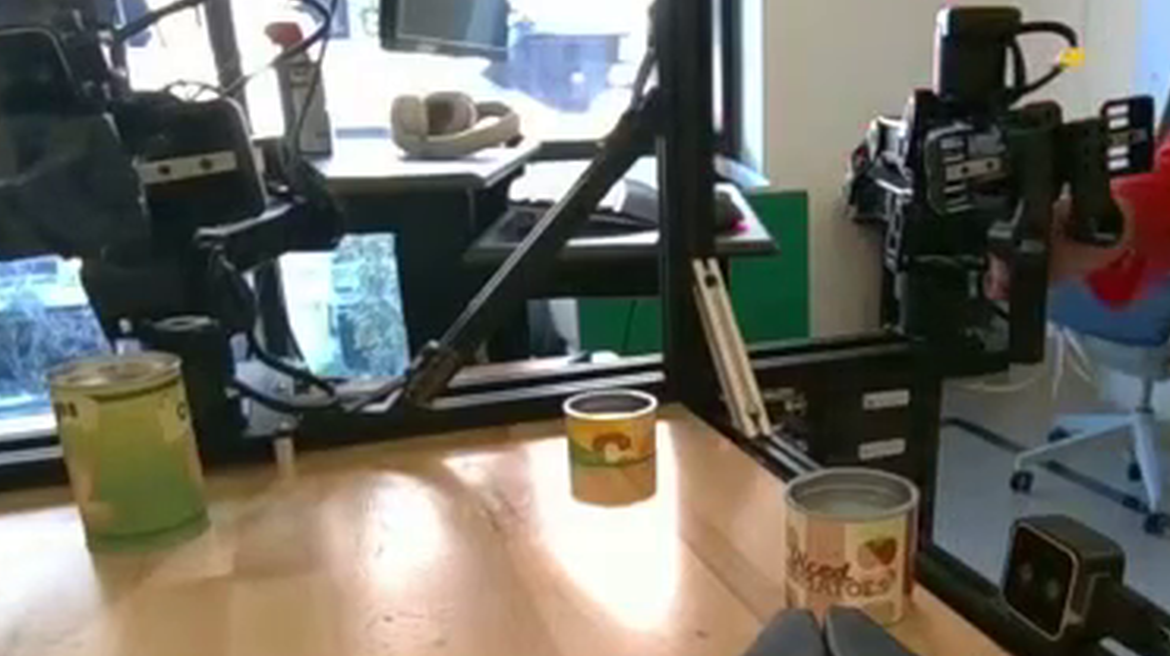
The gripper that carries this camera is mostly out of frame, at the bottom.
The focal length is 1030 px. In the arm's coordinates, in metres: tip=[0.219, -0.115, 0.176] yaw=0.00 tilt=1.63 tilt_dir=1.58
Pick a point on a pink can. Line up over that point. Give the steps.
Pink can: pixel (849, 506)
Going straight down, the gripper lands: below the image
Gap right in the image ≈ 0.051 m
Gap up in the image ≈ 0.360 m
Image right, in the arm's axes = (cos(yaw), sin(yaw)) = (cos(0.00), sin(0.00)) = (1.000, 0.000)
Image up, in the arm's axes = (-sin(yaw), cos(yaw)) = (0.000, 1.000)
Move = gap right * image right + gap up * image up = 0.051 * (1.000, 0.000) + 0.360 * (0.000, 1.000) = (0.051, 0.360) m
New position = tip + move = (0.219, -0.115) + (0.051, 0.360) = (0.270, 0.245) m
Length of the move = sqrt(0.051^2 + 0.360^2) = 0.364 m
Lined up already (within 0.02 m)? 0.364 >= 0.02, so no
